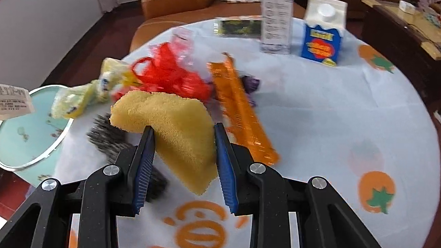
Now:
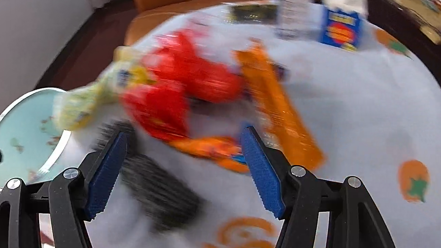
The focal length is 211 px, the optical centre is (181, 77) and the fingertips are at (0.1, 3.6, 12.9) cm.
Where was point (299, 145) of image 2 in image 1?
[254, 145]
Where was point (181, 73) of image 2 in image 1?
[160, 79]
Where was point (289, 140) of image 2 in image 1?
[245, 140]
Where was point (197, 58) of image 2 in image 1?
[177, 67]
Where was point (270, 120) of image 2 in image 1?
[231, 122]
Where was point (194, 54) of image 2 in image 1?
[175, 64]
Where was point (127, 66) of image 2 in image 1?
[107, 74]
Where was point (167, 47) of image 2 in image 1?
[152, 57]
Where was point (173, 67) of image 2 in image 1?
[153, 73]
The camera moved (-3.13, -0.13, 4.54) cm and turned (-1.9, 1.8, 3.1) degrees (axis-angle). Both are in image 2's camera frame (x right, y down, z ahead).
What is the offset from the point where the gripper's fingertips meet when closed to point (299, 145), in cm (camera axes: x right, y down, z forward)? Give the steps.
In image 1: (254, 145)
Lens distortion: too large to triangulate
Depth ≈ 15.5 cm
Right of the camera ≈ 10.2 cm
Down from the camera ≈ 5.8 cm
From the fingertips = (right, down, depth) − fingertips = (10.2, 5.8, 15.5) − (0.1, 3.6, 12.9) = (10.1, 2.2, 2.6) cm
Between the fingers? no
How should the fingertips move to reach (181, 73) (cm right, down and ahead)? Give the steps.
In image 1: (160, 79)
Lens distortion: small
Corrected for the turn = (160, 79) rotated by (1.9, -1.8, -3.1) degrees = (153, 73)
Shift in x = 153 − 181 = -28 px
Pixels from centre = 153 − 181 = -28 px
Depth = (focal length × move right − pixels from centre × move ahead) ÷ shift = (211 × (-3.13) − (-28) × 4.54) ÷ (-28) = (-660.43 − (-127.12)) ÷ (-28) = -533.31 ÷ (-28) = 19.0 cm
Right of the camera = (x − centre x) × depth ÷ focal length = (181 − 181) × 19.0 ÷ 211 = 0.0 cm
Down from the camera = (y − centre y) × depth ÷ focal length = (73 − 77) × 19.0 ÷ 211 = -0.4 cm
From the fingertips = (right, down, depth) − fingertips = (0.0, -0.4, 19.0) − (0.1, 3.6, 12.9) = (-0.1, -4.0, 6.1) cm
Between the fingers? no
